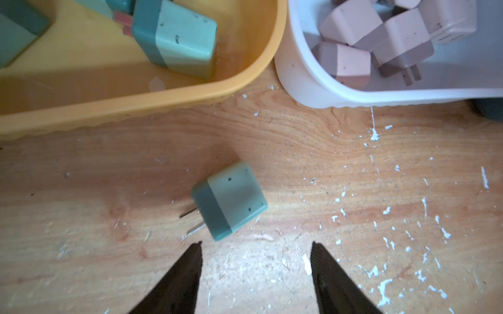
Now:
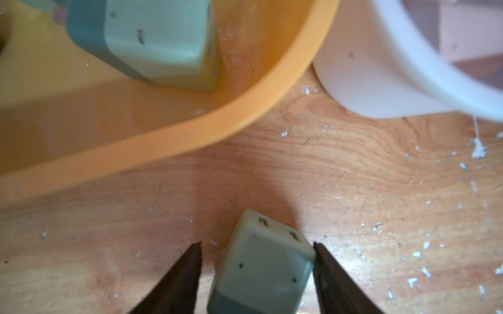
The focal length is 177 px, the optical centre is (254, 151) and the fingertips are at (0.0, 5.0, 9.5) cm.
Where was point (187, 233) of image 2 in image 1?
[183, 179]
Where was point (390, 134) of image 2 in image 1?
[323, 121]
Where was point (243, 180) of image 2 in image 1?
[226, 143]
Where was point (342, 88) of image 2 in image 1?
[292, 87]
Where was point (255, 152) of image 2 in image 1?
[236, 124]
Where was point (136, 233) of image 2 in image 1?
[144, 177]
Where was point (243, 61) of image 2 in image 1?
[230, 62]
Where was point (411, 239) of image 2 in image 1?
[334, 189]
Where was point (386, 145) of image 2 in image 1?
[320, 127]
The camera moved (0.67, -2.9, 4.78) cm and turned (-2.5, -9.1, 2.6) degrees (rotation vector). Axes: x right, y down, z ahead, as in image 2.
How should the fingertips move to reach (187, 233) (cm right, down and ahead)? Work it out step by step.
Same point in image 1: (183, 179)
Lens distortion: small
With the camera's turn undone = (183, 179) rotated by (2.5, 9.1, -2.6) degrees = (215, 172)
Shift in y = 172 - 233 = -61 px
Pixels from centre = 172 - 151 = 21 px
Depth = (focal length * move down - pixels from centre * move ahead) / shift = (177 * (-2.9) - 21 * 4.78) / (-61) = (-513.3 - 100.38) / (-61) = -613.68 / (-61) = 10.1 cm
Right of the camera ~ -3.8 cm
Down from the camera ~ 4.4 cm
From the fingertips = (right, down, depth) - fingertips = (-3.8, 4.4, 10.1) - (0.0, 5.0, 9.5) = (-3.8, -0.6, 0.6) cm
Between the fingers? maybe
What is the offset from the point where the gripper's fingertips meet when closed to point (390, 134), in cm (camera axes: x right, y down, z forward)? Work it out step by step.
Same point in image 1: (323, 121)
Lens distortion: small
With the camera's turn undone = (323, 121) rotated by (2.5, 9.1, -2.6) degrees = (357, 106)
Shift in x = 357 - 390 = -33 px
Pixels from centre = 357 - 254 = 103 px
Depth = (focal length * move right - pixels from centre * move ahead) / shift = (177 * 0.67 - 103 * 4.78) / (-33) = (118.59 - 492.34) / (-33) = -373.75 / (-33) = 11.3 cm
Right of the camera = (x - centre x) * depth / focal length = (390 - 254) * 11.3 / 177 = 8.7 cm
Down from the camera = (y - centre y) * depth / focal length = (134 - 151) * 11.3 / 177 = -1.1 cm
From the fingertips = (right, down, depth) - fingertips = (8.7, -1.1, 11.3) - (0.0, 5.0, 9.5) = (8.7, -6.1, 1.8) cm
Between the fingers? no
